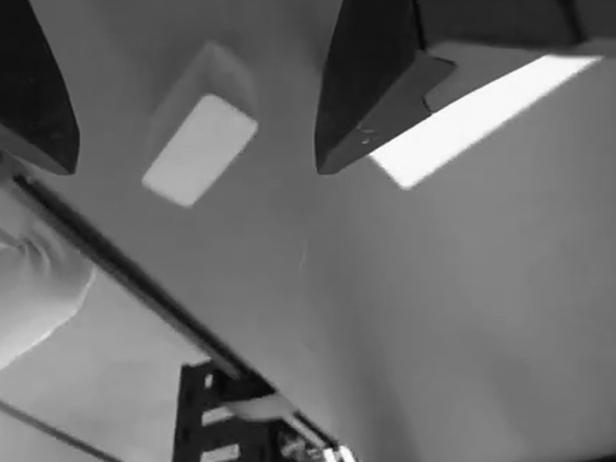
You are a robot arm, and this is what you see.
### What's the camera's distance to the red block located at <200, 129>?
4.2 in

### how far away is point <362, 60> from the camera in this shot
3.1 in

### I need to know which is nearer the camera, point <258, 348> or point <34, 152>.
Point <34, 152>

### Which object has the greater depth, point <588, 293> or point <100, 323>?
Point <100, 323>

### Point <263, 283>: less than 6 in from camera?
No

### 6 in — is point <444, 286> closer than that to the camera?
No

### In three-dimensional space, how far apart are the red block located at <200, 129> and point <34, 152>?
1.4 in

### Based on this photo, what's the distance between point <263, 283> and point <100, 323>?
60.7 in

